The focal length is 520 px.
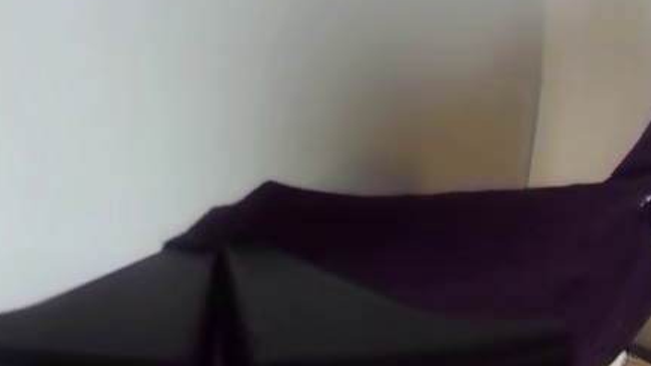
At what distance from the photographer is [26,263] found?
611mm

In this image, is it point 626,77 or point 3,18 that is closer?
point 3,18

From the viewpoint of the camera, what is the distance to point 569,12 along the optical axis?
1.256 metres

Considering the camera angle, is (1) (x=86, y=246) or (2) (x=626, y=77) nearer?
(1) (x=86, y=246)

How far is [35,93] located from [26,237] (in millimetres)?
196

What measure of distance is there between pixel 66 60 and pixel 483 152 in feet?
2.925

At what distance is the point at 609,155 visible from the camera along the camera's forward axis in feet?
5.433

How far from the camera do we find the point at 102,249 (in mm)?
673

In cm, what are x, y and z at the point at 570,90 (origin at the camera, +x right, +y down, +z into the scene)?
(71.0, -23.3, 134.4)

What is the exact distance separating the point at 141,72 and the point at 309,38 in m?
0.272

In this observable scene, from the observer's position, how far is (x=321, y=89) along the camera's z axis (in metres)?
0.819

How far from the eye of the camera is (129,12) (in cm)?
60.5

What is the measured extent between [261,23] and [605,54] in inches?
49.51

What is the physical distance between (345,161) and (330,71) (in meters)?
0.160

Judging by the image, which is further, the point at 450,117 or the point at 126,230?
the point at 450,117

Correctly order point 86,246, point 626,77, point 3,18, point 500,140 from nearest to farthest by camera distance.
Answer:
point 3,18 < point 86,246 < point 500,140 < point 626,77

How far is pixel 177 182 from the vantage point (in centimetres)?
71.3

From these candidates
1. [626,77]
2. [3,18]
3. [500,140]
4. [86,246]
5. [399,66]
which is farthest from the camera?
[626,77]

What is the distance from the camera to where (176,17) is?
0.645m

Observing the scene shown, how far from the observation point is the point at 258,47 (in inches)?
28.76

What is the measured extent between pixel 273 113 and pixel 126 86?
9.16 inches

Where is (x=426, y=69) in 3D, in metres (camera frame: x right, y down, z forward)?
(0.196, -0.207, 0.954)

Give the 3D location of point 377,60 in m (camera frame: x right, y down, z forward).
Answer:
(0.093, -0.207, 0.874)
